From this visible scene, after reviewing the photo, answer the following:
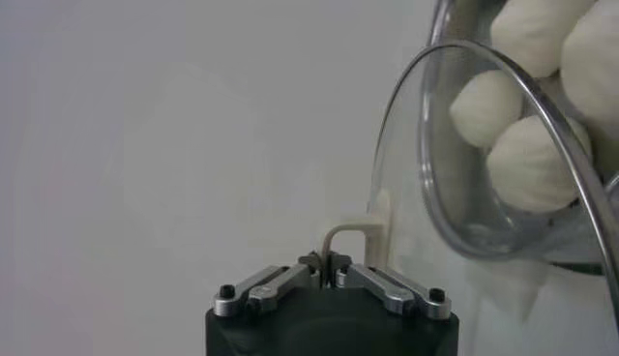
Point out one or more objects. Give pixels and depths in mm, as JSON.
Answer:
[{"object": "baozi", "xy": [527, 163], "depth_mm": 243}]

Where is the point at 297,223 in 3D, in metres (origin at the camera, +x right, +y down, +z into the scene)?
(-0.025, 0.083, 0.595)

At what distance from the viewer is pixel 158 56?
0.550m

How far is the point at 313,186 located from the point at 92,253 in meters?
0.458

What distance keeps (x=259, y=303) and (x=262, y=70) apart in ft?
1.554

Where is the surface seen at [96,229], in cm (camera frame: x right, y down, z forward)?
(-42.0, 9.8, 61.7)

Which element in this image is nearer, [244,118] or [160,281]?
[244,118]

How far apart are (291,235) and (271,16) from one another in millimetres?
384

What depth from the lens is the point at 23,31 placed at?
1.822 feet

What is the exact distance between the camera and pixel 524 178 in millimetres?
245

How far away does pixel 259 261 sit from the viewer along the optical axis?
24.01 inches

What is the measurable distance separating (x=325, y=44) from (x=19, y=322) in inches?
32.31

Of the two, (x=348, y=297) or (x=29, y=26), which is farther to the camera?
(x=29, y=26)

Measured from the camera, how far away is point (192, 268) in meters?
0.621

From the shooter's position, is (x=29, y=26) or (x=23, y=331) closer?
(x=29, y=26)

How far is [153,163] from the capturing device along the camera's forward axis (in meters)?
0.591

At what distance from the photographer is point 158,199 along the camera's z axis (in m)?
0.603

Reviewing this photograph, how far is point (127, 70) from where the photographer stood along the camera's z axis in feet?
1.835
